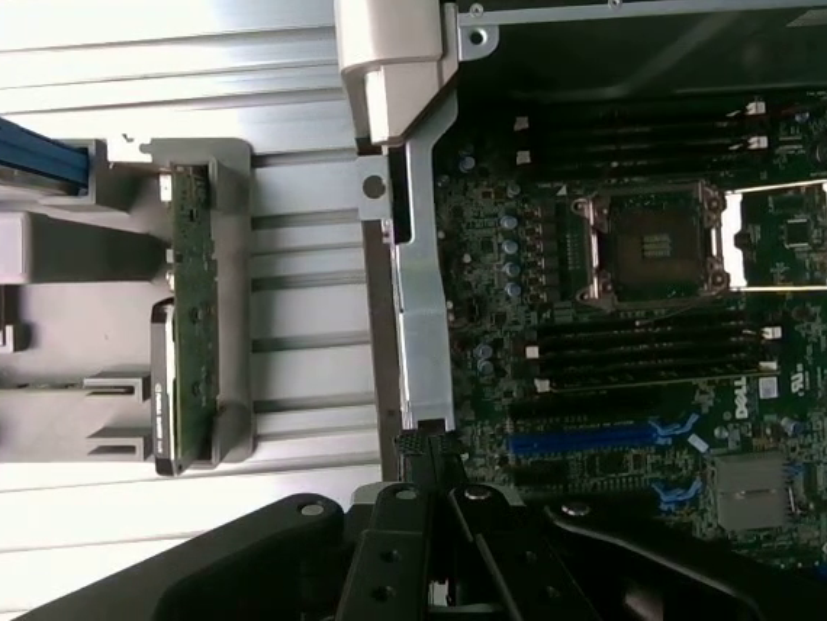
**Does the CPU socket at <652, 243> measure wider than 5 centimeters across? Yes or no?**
yes

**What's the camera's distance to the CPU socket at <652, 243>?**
The camera is 353 millimeters from the CPU socket at <652, 243>.

